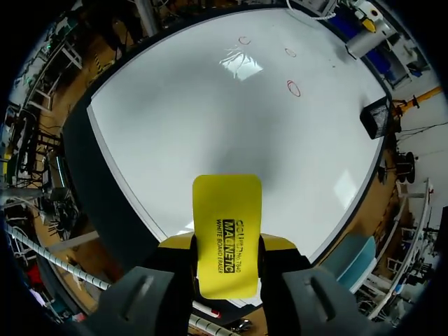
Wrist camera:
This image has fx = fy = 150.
pixel [340, 172] depth from viewpoint (inches):
8.7
pixel [188, 60]-the eraser at pixel [227, 231] closer to camera:
eraser at pixel [227, 231]
estimated depth of pixel [204, 130] (inches):
8.4
pixel [259, 163] camera range (inches):
8.4
camera proximity pixel [207, 92] vs pixel [229, 198]:
pixel [229, 198]
pixel [152, 195] distance to camera (inches):
7.9
Euclidean the eraser at pixel [227, 231]–pixel [340, 172] (inches):
9.9
